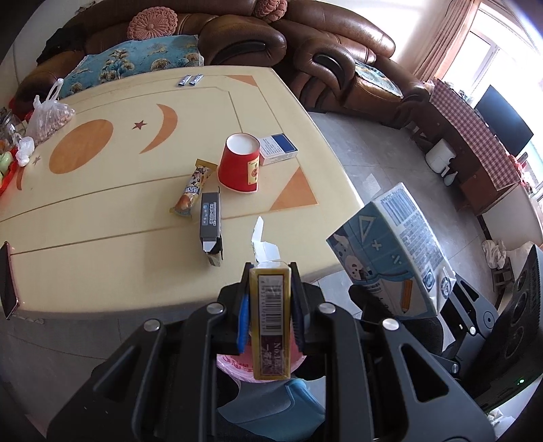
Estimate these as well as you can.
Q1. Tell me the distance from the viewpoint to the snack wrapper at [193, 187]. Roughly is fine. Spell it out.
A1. thirty-one centimetres

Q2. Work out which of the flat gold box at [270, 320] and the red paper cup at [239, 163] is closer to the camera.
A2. the flat gold box

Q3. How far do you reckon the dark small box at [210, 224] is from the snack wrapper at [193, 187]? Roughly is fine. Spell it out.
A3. nine centimetres

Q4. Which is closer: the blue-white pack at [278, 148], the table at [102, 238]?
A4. the table

